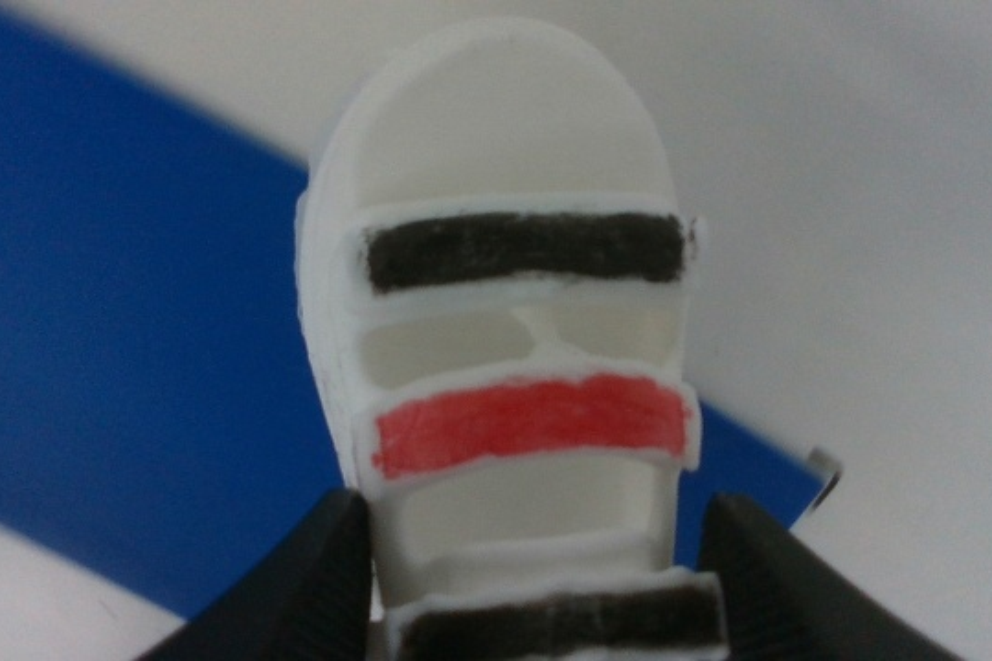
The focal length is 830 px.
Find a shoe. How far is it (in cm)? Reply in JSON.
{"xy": [507, 369], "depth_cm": 9.9}
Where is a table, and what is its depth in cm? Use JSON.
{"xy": [893, 221], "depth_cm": 16.8}
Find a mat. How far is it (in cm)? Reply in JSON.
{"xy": [87, 369], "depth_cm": 17.3}
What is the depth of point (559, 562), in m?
0.099
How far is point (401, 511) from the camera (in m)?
0.101
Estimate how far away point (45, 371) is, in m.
0.173
